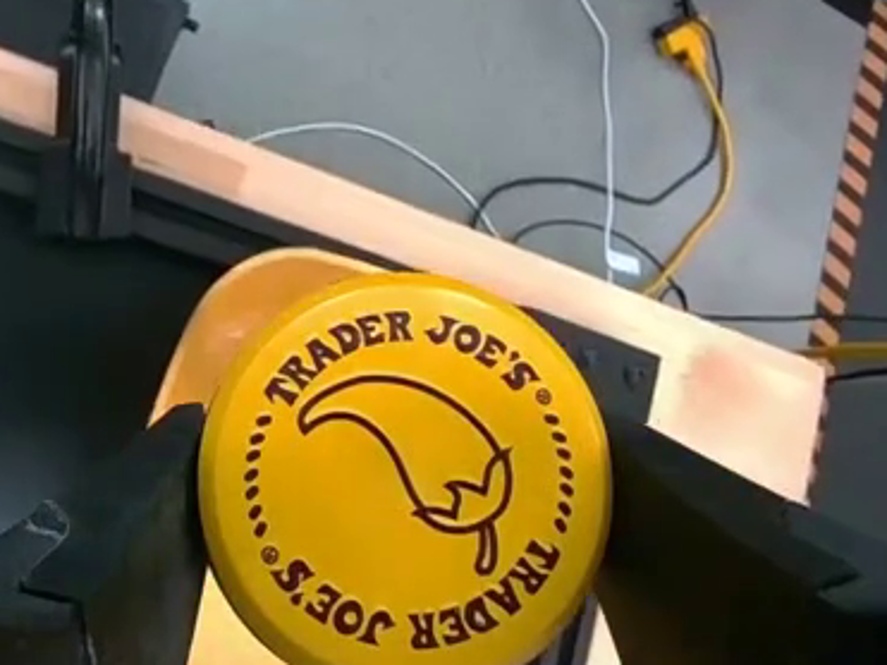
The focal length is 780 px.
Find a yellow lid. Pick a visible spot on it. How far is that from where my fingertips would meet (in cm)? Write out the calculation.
Where the fingertips would meet: at (410, 445), depth: about 10.9 cm
Yellow lid: at (402, 453), depth: about 8.8 cm
Ahead = object depth - fingertip depth = 8.8 - 10.9 = -2.1 cm
Right of the fingertips: about -0.3 cm
Down from the fingertips: about -0.3 cm
Straight-line distance = sqrt(ahead^2 + right^2 + down^2) = sqrt((-2.1)^2 + (-0.3)^2 + (-0.3)^2) = 2.1 cm
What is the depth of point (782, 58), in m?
1.50
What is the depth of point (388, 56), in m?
1.22
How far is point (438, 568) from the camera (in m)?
0.09
